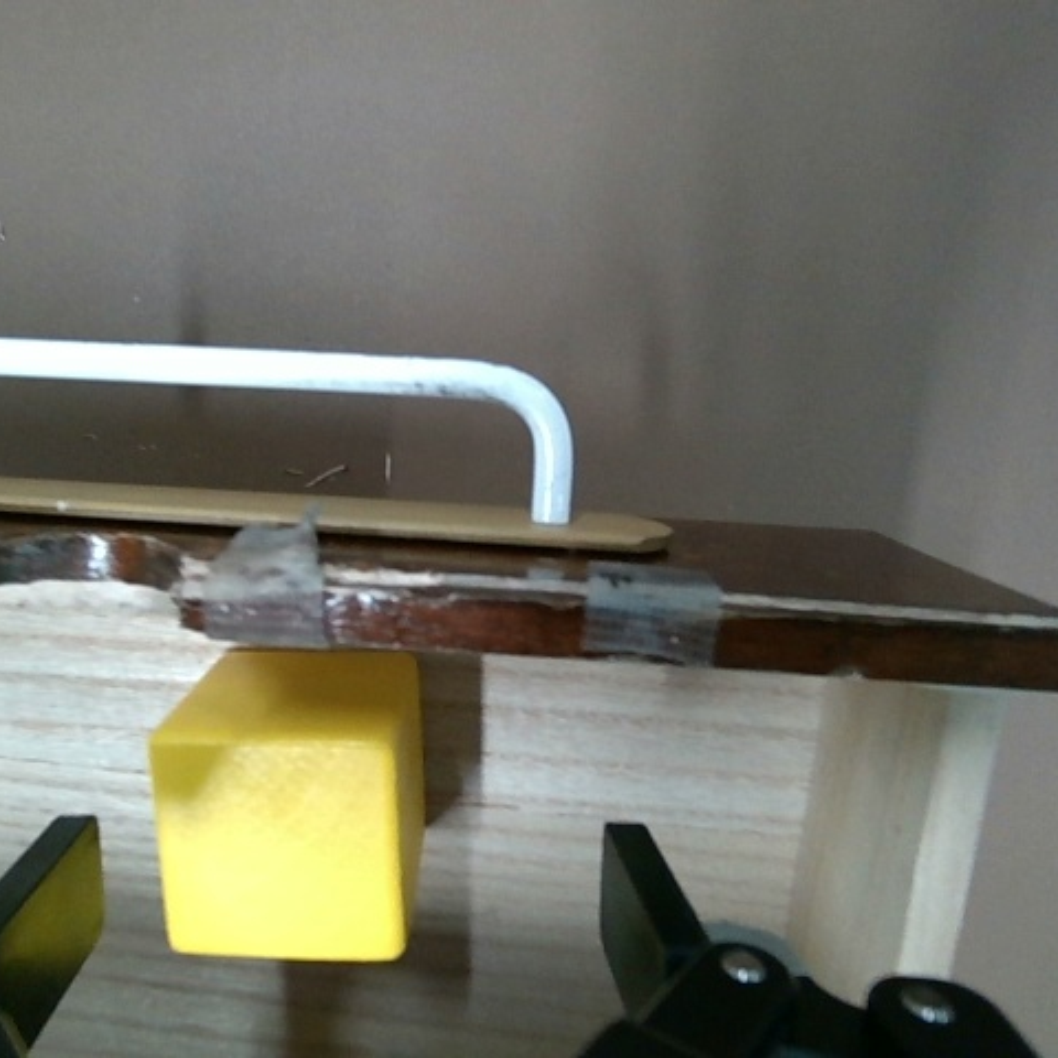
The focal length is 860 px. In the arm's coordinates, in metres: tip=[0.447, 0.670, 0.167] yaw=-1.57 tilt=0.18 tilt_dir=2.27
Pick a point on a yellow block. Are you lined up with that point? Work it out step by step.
Yellow block: at (289, 759)
Going straight down, the gripper lands at: (363, 830)
Gap right in the picture ≈ -0.014 m
Gap up in the picture ≈ 0.015 m
Picture right, in the arm's axes = (cos(yaw), sin(yaw)) = (cos(-1.57), sin(-1.57)) = (0.001, -1.000)
Picture up, in the arm's axes = (-sin(yaw), cos(yaw)) = (1.000, 0.001)
Move = gap right × picture right + gap up × picture up = -0.014 × (0.001, -1.000) + 0.015 × (1.000, 0.001) = (0.015, 0.014) m
New position = tip + move = (0.447, 0.670) + (0.015, 0.014) = (0.462, 0.684) m
Distance to move = √(0.015² + 0.014²) = 0.021 m
Lined up (within 0.02 m)? 0.021 ≥ 0.02, so no
